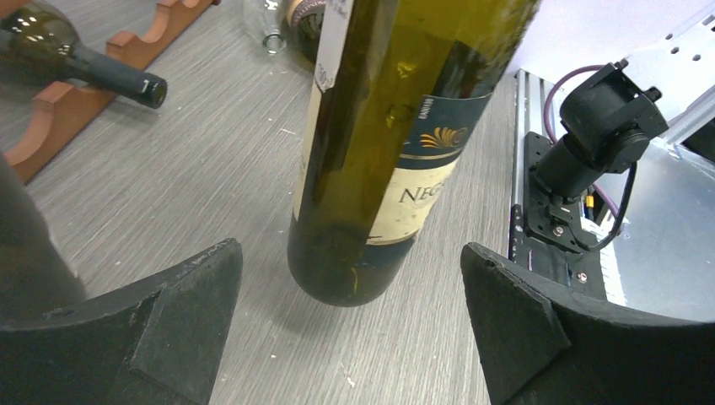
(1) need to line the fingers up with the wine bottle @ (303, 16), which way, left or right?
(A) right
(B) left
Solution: B
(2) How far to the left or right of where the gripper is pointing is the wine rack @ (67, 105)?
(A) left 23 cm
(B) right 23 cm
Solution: A
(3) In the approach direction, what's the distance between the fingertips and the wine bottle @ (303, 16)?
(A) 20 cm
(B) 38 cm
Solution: B
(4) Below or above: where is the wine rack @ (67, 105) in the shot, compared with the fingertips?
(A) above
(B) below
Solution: A
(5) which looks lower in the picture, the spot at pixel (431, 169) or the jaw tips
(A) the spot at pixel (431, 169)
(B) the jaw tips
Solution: B
